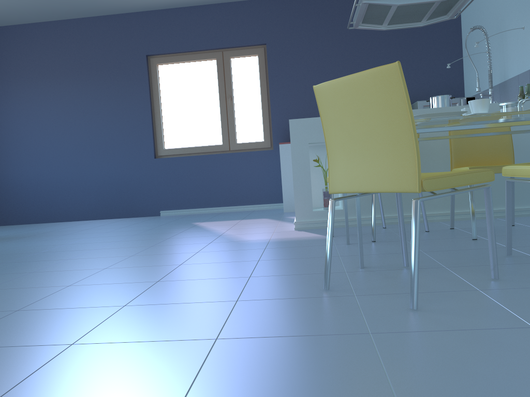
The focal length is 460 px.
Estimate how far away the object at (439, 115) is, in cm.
193.0
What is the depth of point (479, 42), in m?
3.813
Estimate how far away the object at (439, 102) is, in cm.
341.2
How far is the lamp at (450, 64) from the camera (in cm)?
459.5
